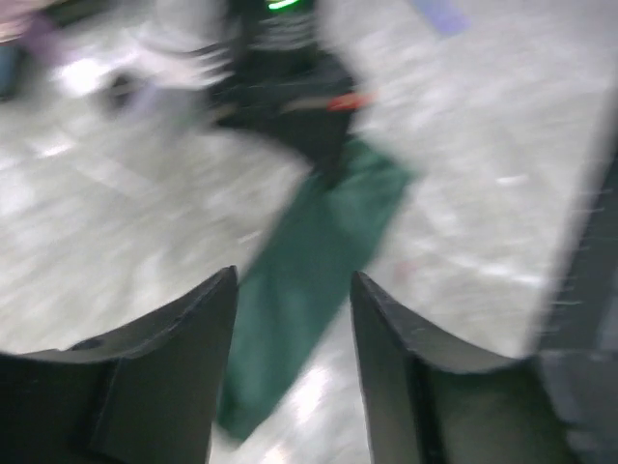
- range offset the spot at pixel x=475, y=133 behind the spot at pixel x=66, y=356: 28 cm
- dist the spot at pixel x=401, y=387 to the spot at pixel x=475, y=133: 33 cm
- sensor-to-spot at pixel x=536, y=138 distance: 36 cm
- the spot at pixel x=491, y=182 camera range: 34 cm
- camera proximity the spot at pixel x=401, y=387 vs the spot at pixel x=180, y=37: The spot at pixel x=401, y=387
